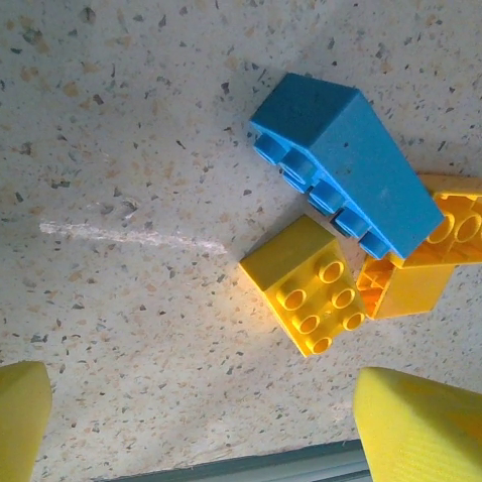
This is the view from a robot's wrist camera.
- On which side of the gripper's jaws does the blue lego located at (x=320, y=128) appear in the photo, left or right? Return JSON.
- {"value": "right"}
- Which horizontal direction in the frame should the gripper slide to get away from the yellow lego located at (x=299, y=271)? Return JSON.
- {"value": "left"}
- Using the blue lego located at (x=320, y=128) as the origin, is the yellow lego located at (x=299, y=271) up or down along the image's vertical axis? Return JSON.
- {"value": "down"}
